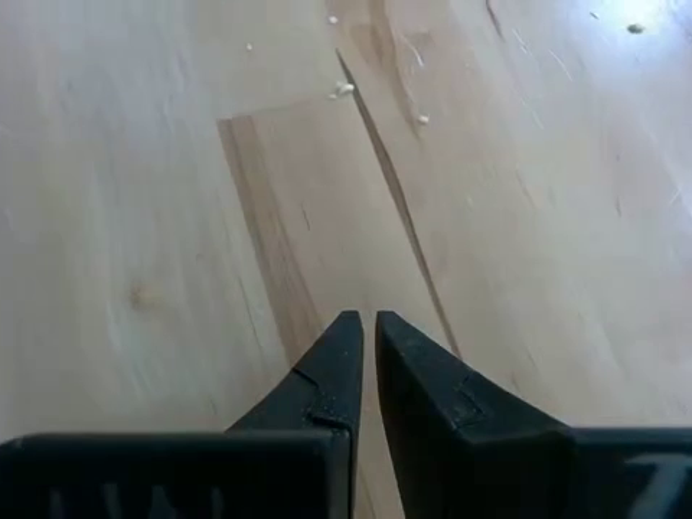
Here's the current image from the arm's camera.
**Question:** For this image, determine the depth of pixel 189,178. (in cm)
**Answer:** 14 cm

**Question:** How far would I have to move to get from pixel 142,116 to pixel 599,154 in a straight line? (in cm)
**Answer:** 14 cm

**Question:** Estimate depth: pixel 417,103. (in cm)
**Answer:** 15 cm

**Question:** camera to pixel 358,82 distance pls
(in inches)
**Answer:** 6 in

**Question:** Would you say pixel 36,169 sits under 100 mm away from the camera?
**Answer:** no

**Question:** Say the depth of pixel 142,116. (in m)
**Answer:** 0.14 m

